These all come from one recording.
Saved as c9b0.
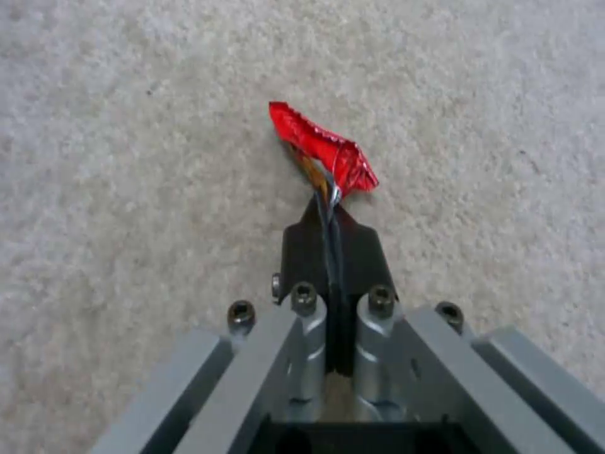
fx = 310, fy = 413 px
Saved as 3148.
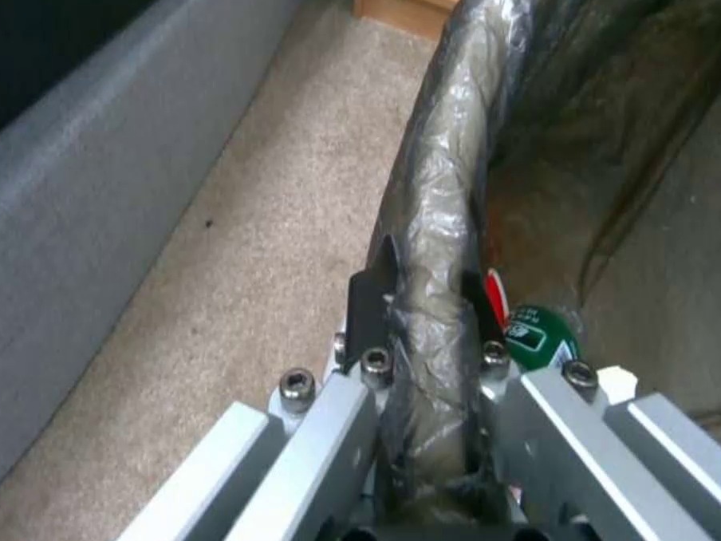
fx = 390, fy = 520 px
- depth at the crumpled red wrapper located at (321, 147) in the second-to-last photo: 13.1cm
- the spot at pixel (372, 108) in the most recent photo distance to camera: 62.4cm
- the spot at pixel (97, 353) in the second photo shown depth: 41.8cm
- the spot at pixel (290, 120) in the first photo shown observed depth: 13.3cm
